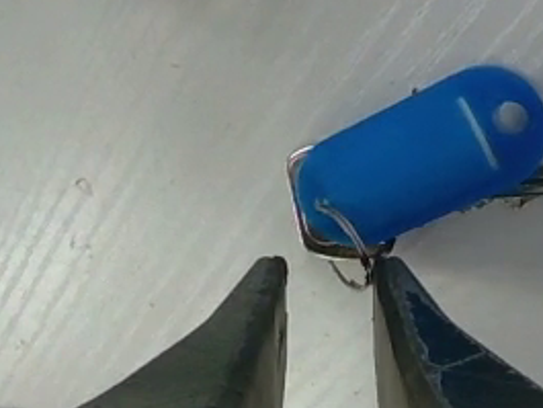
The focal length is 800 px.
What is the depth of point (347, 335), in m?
0.17
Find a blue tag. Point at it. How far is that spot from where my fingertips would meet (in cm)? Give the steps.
Where the fingertips would meet: at (330, 271), depth ≈ 14.9 cm
Blue tag: at (455, 146), depth ≈ 13.1 cm
Forward = object depth - fingertip depth = 13.1 - 14.9 = -1.8 cm
Right of the fingertips ≈ 2.1 cm
Down from the fingertips ≈ -2.2 cm
Straight-line distance = √(forward² + right² + down²) = √((-1.8)² + 2.1² + (-2.2)²) = 3.5 cm
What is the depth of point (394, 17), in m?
0.14
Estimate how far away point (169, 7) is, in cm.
14.7
